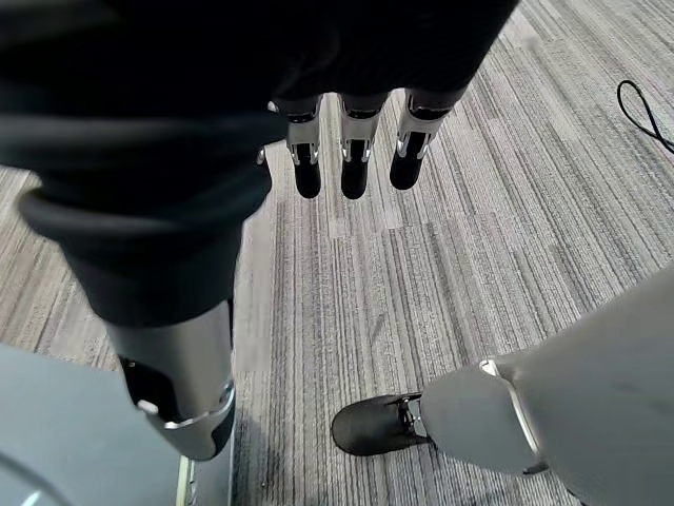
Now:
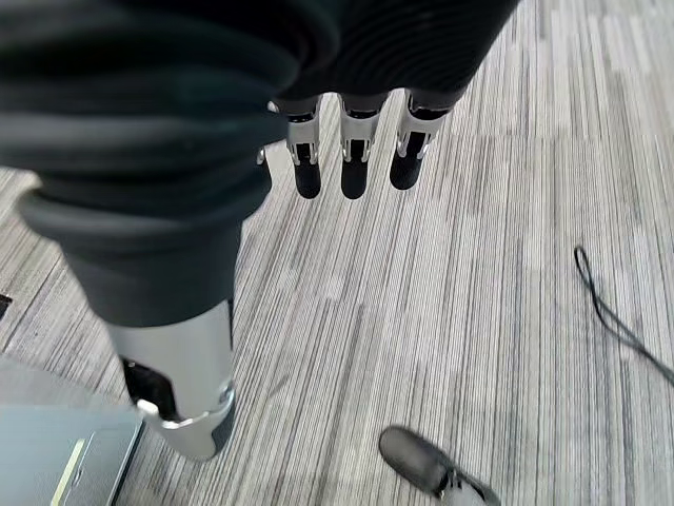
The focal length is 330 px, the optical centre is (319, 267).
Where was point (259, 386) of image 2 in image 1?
[356, 335]
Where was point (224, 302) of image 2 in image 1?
on the gripper
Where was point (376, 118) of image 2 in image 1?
on the gripper
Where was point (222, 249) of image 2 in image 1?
on the gripper
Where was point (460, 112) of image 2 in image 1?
hidden
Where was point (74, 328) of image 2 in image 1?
hidden
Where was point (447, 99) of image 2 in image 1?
on the gripper
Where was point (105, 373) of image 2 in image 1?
hidden
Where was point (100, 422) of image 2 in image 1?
hidden
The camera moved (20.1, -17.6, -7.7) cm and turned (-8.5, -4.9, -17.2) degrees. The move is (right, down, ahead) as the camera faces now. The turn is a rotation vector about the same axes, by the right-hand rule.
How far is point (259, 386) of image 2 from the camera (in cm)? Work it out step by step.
In image 1: (356, 335)
Lens distortion: small
Without the rotation = (356, 335) rotated by (8.5, 4.9, 17.2) degrees = (369, 298)
Shift in x = 369 - 259 = 110 px
Pixels from centre = 369 - 319 = 50 px
Depth = (focal length * move right - pixels from centre * move ahead) / shift = (330 * 20.1 - 50 * (-7.7)) / 110 = (6633 - (-385)) / 110 = 7018 / 110 = 63.8 cm
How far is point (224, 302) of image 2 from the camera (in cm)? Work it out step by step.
In image 1: it moves with the camera, so can't triangulate
Depth by eye ≈ 6.5 cm
